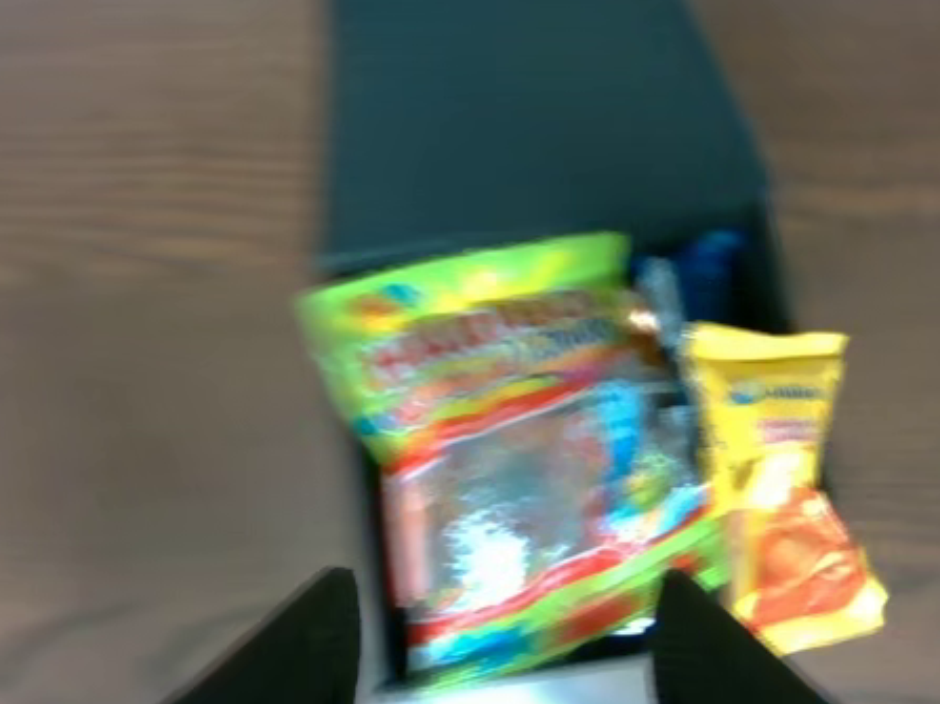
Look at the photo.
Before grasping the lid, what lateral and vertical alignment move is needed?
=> right 20 millimeters, then up 32 millimeters
